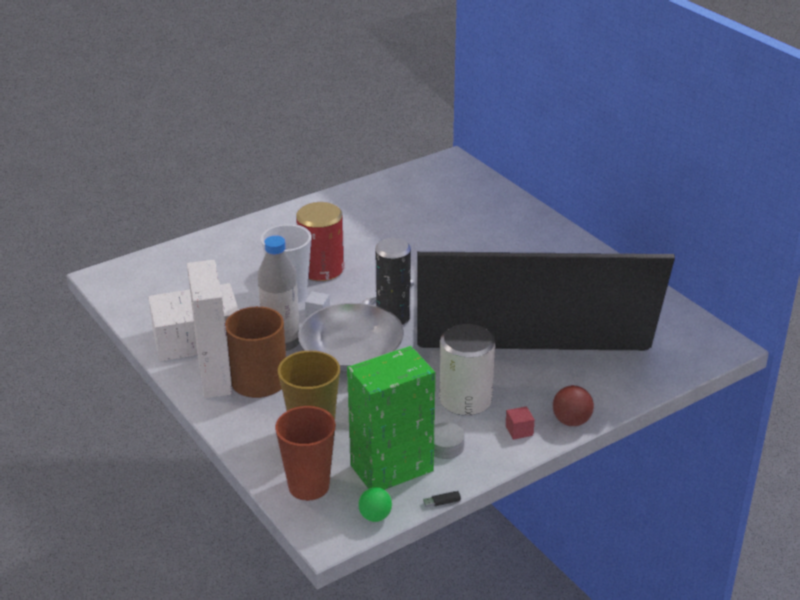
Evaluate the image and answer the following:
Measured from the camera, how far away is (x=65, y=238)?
3.684 meters

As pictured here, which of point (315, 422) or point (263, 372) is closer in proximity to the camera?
point (315, 422)

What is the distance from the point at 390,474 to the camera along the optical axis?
1.652 metres

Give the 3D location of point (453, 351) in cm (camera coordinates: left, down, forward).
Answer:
(-7.2, 6.9, 172.7)

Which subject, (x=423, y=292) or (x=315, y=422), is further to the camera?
(x=423, y=292)

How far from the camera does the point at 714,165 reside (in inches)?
73.68

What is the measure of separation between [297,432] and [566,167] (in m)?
0.773

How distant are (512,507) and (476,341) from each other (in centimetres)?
105.5

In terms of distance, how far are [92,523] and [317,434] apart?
125.8cm

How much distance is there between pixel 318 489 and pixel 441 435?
0.618 ft

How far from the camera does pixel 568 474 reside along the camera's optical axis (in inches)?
97.86

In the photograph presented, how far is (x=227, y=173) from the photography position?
399.5cm

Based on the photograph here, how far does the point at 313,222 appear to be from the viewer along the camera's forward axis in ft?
6.555

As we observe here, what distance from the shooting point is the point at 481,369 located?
5.706ft

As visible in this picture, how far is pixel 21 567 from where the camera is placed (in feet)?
8.659

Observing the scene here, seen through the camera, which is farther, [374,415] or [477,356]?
[477,356]

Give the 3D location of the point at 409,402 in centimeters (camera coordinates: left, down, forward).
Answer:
(-1.2, 12.8, 160.1)

